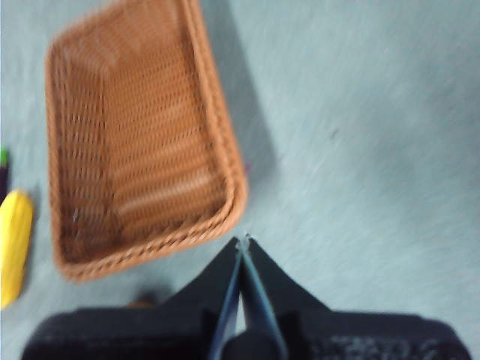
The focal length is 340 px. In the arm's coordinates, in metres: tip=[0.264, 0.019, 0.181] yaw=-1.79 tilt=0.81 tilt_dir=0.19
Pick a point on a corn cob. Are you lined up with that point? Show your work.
Corn cob: at (13, 243)
Going straight down, the gripper lands at: (322, 277)
Error right in the picture ≈ -0.333 m
Error up in the picture ≈ 0.038 m
Picture right, in the arm's axes = (cos(yaw), sin(yaw)) = (cos(-1.79), sin(-1.79)) = (-0.217, -0.976)
Picture up, in the arm's axes = (-sin(yaw), cos(yaw)) = (0.976, -0.217)
Move = error right · picture right + error up · picture up = -0.333 · (-0.217, -0.976) + 0.038 · (0.976, -0.217) = (0.109, 0.317) m
New position = tip + move = (0.264, 0.019) + (0.109, 0.317) = (0.373, 0.336) m
Distance to move = √(0.109² + 0.317²) = 0.335 m
Lined up (within 0.02 m)? 0.335 ≥ 0.02, so no
